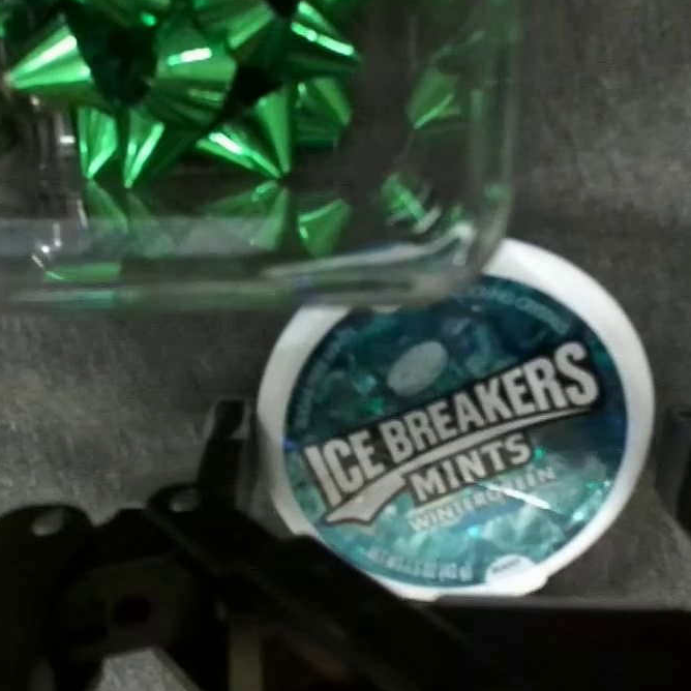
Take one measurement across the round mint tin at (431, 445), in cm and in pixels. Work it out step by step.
True span ≈ 7.9 cm
Endpoints: (273, 499), (649, 372)
Apparent span = √((649 − 273)² + (499 − 372)²) = 397 px
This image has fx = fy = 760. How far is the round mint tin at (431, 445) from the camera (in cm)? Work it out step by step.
Depth = focal length × true span / apparent span = 760 × 7.9 / 397 = 15.1 cm
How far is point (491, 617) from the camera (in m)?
0.094
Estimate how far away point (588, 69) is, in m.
0.144
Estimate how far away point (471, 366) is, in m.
0.148
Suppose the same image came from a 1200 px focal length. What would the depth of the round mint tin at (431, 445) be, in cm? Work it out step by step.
Depth = focal length × true span / apparent span = 1200 × 7.9 / 397 = 23.9 cm
